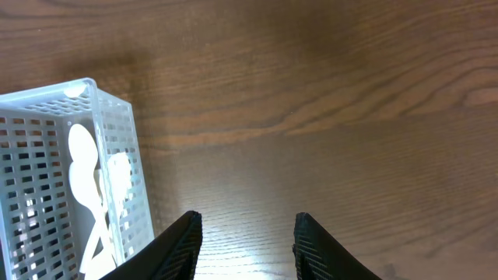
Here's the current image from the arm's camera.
Estimate how much forward motion is left before the fingertips draw even with the white basket at 47,222.
(A) 15.9 centimeters
(B) 11.0 centimeters
(A)
Compute the lateral displacement of the white basket at 47,222 from the center of the fingertips.
(A) right 24.1 centimeters
(B) left 24.1 centimeters
(B)
